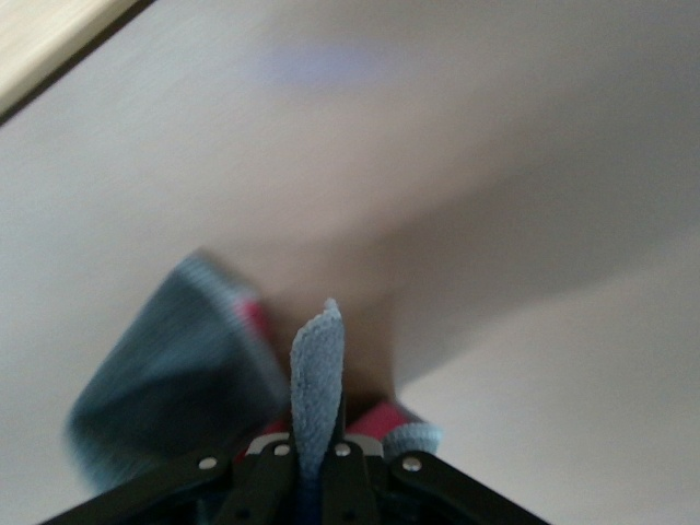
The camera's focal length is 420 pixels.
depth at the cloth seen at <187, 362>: 206 millimetres
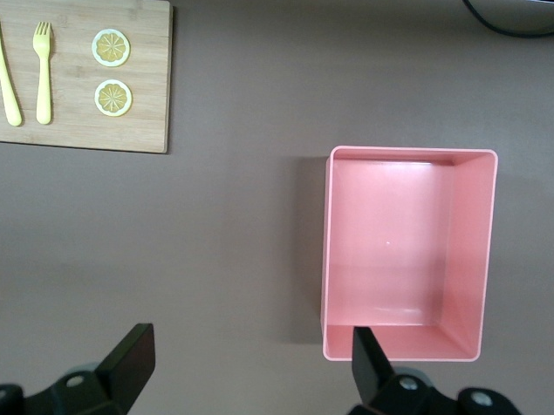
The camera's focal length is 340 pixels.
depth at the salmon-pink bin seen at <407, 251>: 600 millimetres
